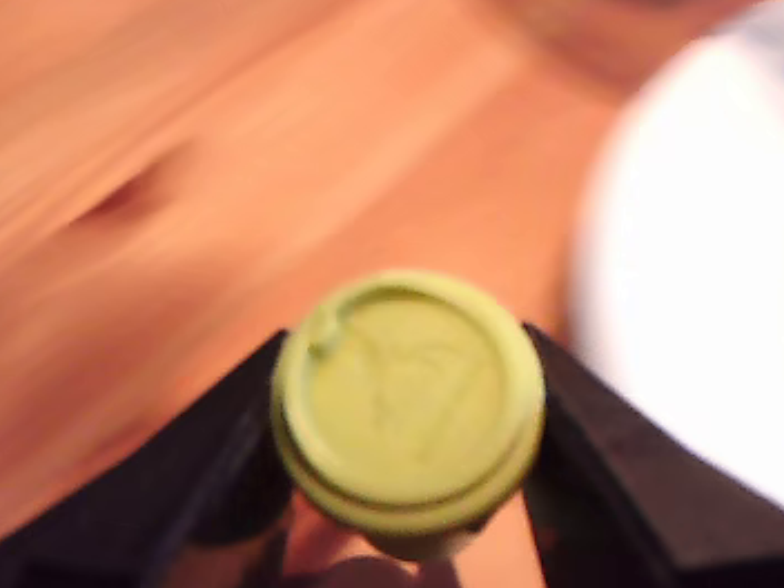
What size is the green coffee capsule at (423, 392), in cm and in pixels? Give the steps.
Real size: about 3.0 cm
Opposite edges: (312, 503), (506, 310)
Size in pixels = sqrt((506 - 312)^2 + (503 - 310)^2) = 274 px
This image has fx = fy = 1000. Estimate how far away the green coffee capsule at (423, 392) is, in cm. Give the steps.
Distance = focal length * real size / size in pixels = 1000 * 3.0 / 274 = 10.9 cm
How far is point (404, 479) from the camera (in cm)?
10.3
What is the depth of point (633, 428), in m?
0.101
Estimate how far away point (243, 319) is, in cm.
19.6
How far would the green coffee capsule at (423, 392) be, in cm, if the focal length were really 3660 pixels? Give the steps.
Distance = focal length * real size / size in pixels = 3660 * 3.0 / 274 = 40.1 cm
